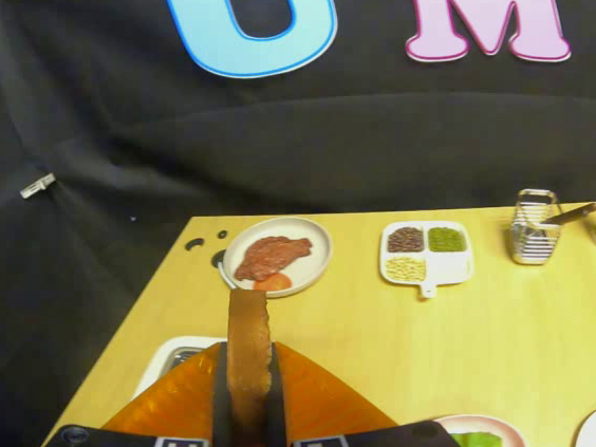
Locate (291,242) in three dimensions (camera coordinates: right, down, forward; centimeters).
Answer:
(-1.2, 3.9, 61.5)

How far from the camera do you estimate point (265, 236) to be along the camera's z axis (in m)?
0.65

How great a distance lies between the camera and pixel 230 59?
1.770 feet

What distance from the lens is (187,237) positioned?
730 mm

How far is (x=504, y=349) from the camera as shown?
38.1 cm

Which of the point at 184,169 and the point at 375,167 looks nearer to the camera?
the point at 375,167

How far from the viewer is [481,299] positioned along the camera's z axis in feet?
1.51

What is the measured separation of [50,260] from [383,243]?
0.75 m

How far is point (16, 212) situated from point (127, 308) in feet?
1.46

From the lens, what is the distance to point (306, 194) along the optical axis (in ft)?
2.41

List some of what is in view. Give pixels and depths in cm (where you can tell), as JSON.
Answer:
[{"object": "yellow bench", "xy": [517, 334], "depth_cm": 39.3}, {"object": "white tray", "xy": [174, 352], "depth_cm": 31.0}, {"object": "wire holder", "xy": [533, 228]}]

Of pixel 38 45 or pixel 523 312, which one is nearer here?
pixel 523 312

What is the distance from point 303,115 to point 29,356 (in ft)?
2.85

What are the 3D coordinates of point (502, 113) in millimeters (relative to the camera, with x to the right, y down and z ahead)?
(388, -225, 533)

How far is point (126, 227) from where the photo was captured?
843 mm

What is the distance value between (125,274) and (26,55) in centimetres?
72.7

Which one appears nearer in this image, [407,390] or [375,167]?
[407,390]

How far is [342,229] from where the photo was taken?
65.4 centimetres
